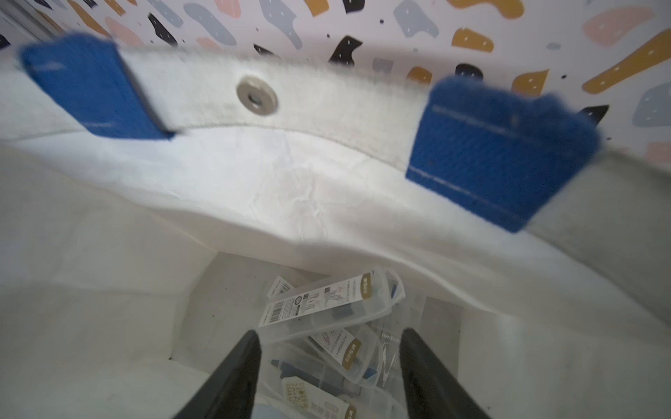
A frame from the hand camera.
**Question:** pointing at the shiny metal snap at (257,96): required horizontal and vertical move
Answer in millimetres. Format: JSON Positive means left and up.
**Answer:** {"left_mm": 27, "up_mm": 83}

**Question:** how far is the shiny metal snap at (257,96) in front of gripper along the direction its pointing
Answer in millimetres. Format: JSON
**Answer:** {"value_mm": 29}

